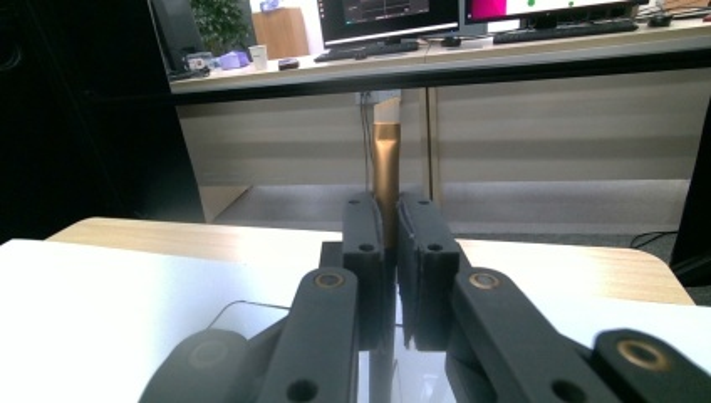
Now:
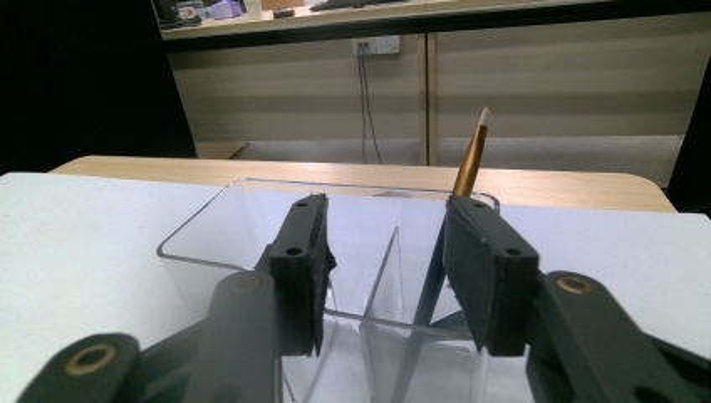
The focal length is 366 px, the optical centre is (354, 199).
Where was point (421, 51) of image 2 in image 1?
[422, 99]
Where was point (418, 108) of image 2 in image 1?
[420, 153]
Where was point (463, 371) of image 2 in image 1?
out of view
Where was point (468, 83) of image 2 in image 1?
[469, 129]
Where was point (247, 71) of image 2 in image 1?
[252, 119]
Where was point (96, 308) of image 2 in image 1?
out of view
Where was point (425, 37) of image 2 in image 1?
[425, 87]
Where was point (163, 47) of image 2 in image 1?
[172, 100]
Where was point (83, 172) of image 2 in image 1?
[84, 239]
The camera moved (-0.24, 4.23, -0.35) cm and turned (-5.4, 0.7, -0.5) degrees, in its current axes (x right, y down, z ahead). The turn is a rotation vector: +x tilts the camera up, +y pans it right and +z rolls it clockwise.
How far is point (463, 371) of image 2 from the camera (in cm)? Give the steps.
In image 1: out of view, so can't triangulate
Depth by eye ≈ 11.8 cm
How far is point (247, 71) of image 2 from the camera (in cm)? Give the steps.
In image 1: (252, 119)
Lens distortion: small
With the camera's turn undone = (252, 119) rotated by (5.4, -0.7, 0.5) degrees = (245, 81)
Parallax in y = 81 - 71 = 10 px
Pixels from centre = 81 - 199 = -118 px
Depth = (focal length · move down - pixels from centre · move ahead) / parallax = (366 · 4.23 - (-118) · (-0.35)) / 10 = (1548.18 - 41.3) / 10 = 1506.88 / 10 = 150.7 cm
